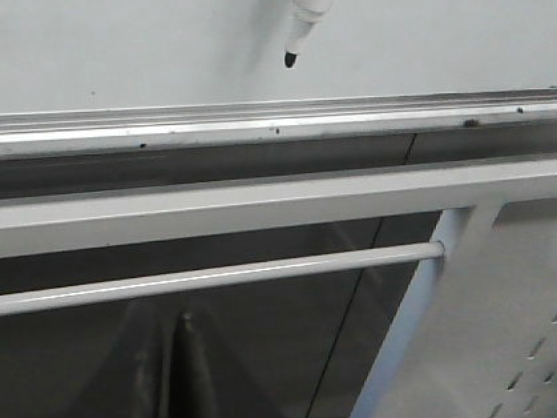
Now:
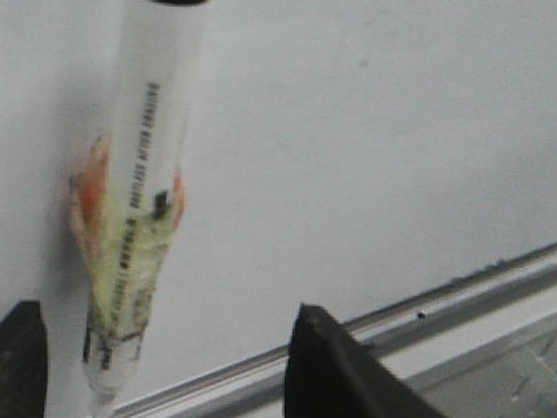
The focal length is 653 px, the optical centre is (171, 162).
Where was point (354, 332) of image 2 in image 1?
[465, 105]
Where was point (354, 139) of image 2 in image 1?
out of view
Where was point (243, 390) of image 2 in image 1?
[373, 124]
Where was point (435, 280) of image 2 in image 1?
[537, 79]
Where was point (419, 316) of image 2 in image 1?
[518, 110]
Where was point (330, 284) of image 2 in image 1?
[458, 42]
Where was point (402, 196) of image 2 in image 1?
out of view
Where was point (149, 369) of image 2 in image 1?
[312, 70]
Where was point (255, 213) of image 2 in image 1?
out of view
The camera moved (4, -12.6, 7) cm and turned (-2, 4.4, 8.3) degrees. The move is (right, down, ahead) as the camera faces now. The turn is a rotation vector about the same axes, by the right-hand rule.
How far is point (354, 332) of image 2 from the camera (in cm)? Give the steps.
Same point in image 1: (465, 105)
Lens distortion: small
Corrected for the turn = (465, 105) rotated by (2, -4.4, -8.3) degrees = (395, 47)
Disparity in y = 47 − 332 = -285 px
Pixels from centre = 47 − 162 = -115 px
Depth = (focal length × move down − pixels from centre × move ahead) / disparity = (653 × (-12.6) − (-115) × 7) / (-285) = (-8227.8 − (-805)) / (-285) = -7422.8 / (-285) = 26.0 cm
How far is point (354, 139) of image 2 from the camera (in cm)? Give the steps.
Same point in image 1: out of view, so can't triangulate
Estimated depth ≈ 19.6 cm
